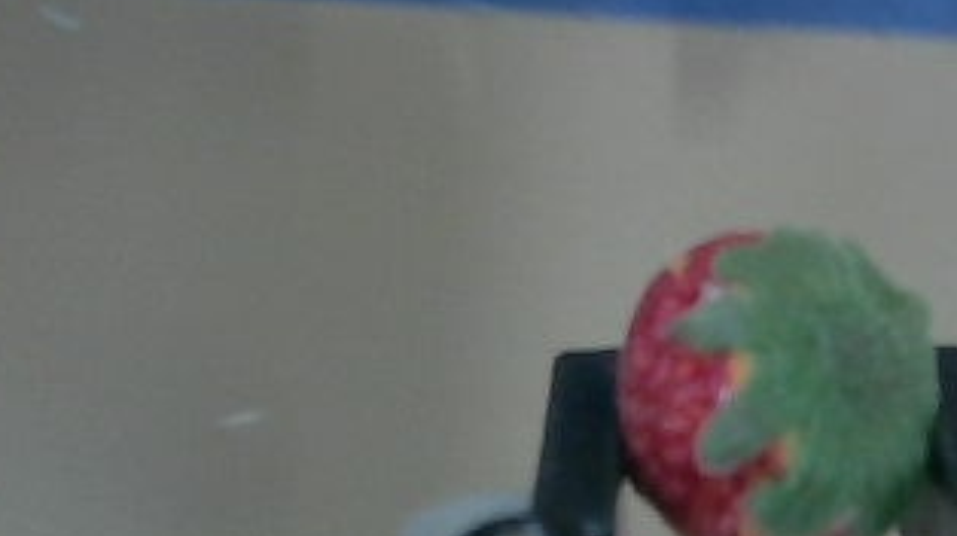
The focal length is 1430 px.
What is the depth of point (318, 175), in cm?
19.9
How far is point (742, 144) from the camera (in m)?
0.208
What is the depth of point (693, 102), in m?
0.203
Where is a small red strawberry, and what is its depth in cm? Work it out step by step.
Position in the image: (778, 366)
Endpoints: (620, 397), (937, 397)
Size in pixels = 937 - 620 = 317 px
True size ≈ 2.9 cm
Depth = focal length * true size / size in pixels = 1430 * 2.9 / 317 = 13.1 cm
